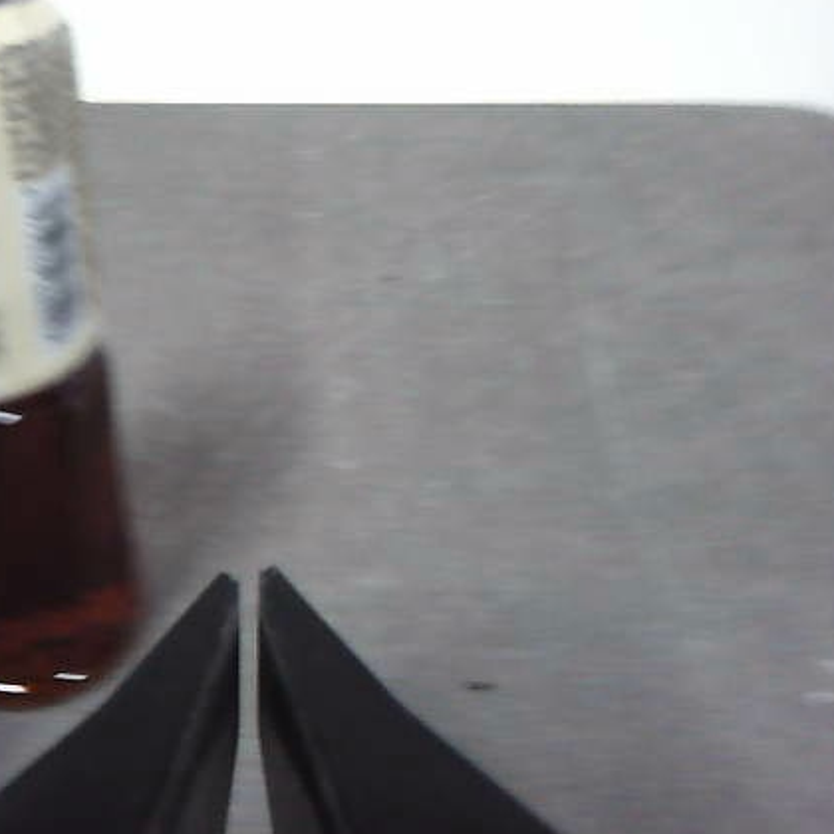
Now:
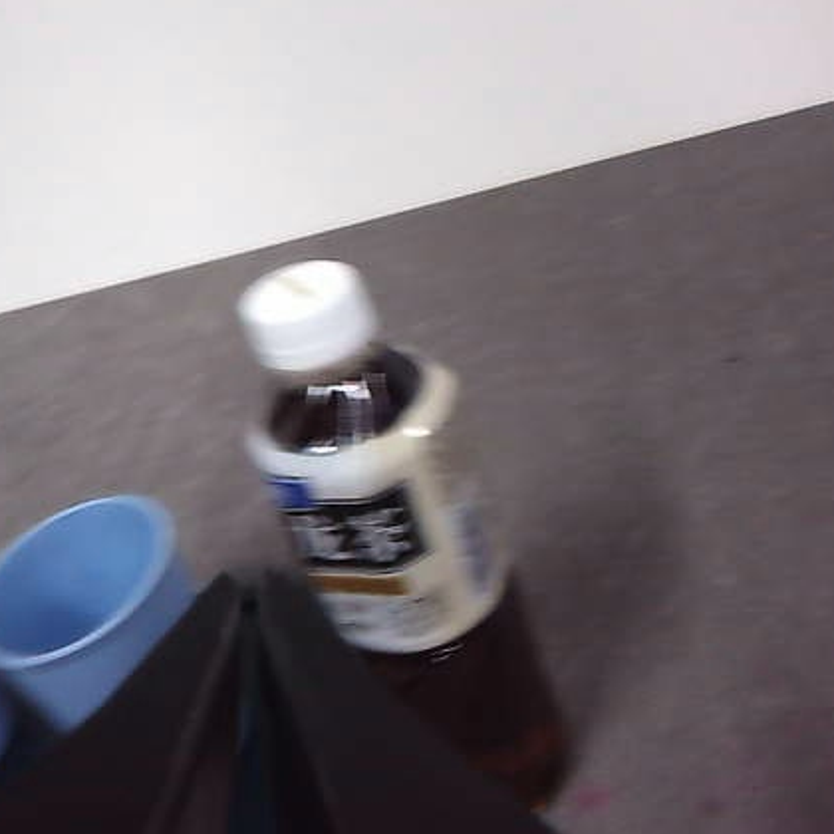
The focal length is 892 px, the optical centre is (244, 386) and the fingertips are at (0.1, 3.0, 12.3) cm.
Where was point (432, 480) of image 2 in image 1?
[0, 126]
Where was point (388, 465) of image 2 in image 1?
out of view
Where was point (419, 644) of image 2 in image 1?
out of view
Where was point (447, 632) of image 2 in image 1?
out of view
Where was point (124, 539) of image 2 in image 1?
out of view
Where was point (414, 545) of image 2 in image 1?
out of view
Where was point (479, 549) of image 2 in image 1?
[61, 270]
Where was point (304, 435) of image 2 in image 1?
out of view
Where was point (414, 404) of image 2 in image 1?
out of view
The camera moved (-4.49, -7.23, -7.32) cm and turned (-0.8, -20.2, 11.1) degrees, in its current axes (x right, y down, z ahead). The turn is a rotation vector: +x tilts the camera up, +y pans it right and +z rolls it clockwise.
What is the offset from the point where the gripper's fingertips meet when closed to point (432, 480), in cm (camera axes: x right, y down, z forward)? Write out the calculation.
In image 1: (0, 126)
Lens distortion: small
Without the rotation = (0, 126) rotated by (0.8, 20.2, -11.1) degrees = (274, 143)
Disparity in y = 143 - 480 = -337 px
Pixels from centre = 143 - 386 = -243 px
Depth = (focal length * move down - pixels from centre * move ahead) / disparity = (892 * (-7.23) - (-243) * (-7.32)) / (-337) = (-6449.16 - 1778.76) / (-337) = -8227.92 / (-337) = 24.4 cm
Right of the camera = (x - centre x) * depth / focal length = (432 - 244) * 24.4 / 892 = 5.1 cm
Down from the camera = (y - centre y) * depth / focal length = (480 - 386) * 24.4 / 892 = 2.6 cm
Offset = (right, down, depth) - fingertips = (5.1, 2.6, 24.4) - (0.1, 3.0, 12.3) = (5.0, -0.4, 12.1) cm
Is that point where the fingertips would close? no
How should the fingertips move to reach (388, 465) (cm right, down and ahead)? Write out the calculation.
In image 1: out of view, so can't triangulate
Estimated depth: about 23.7 cm
Right of the camera = (x - centre x) * depth / focal length = (388 - 244) * 23.7 / 892 = 3.8 cm
Down from the camera = (y - centre y) * depth / focal length = (465 - 386) * 23.7 / 892 = 2.1 cm
Offset = (right, down, depth) - fingertips = (3.8, 2.1, 23.7) - (0.1, 3.0, 12.3) = (3.7, -0.9, 11.4) cm
Is that point where the fingertips would close? no
